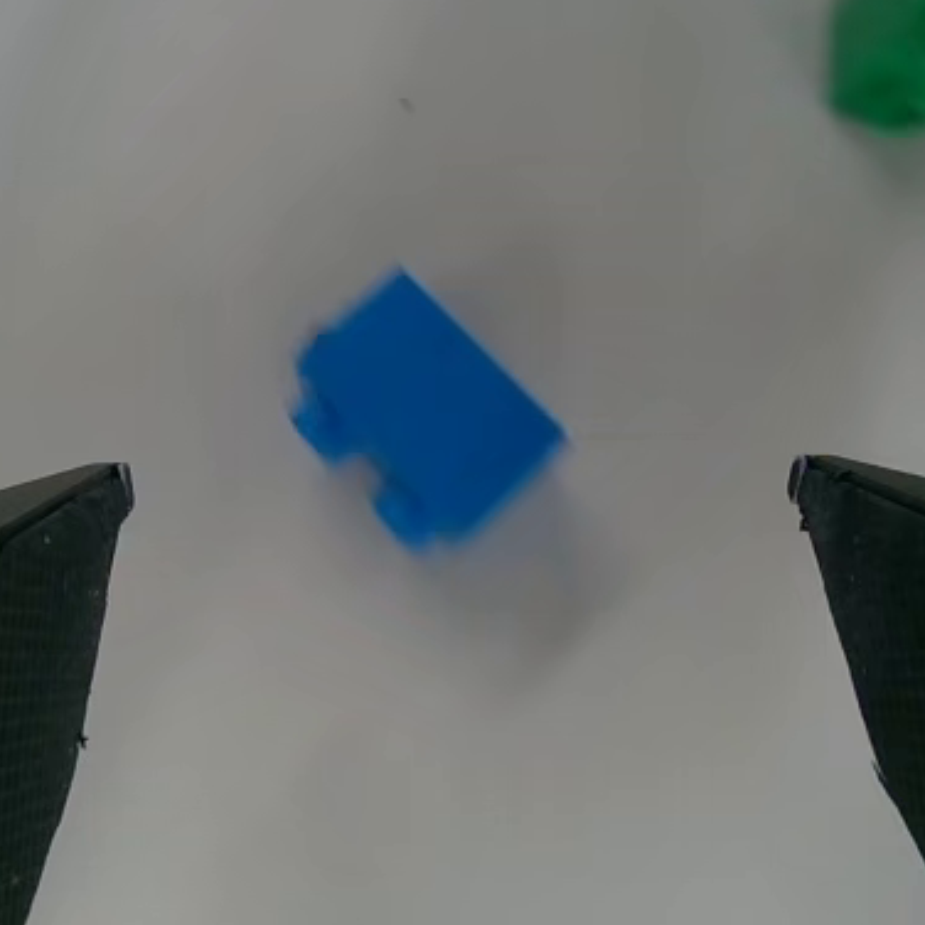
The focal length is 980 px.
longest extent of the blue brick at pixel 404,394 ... 3 cm
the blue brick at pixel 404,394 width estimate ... 2 cm
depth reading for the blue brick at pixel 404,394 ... 12 cm
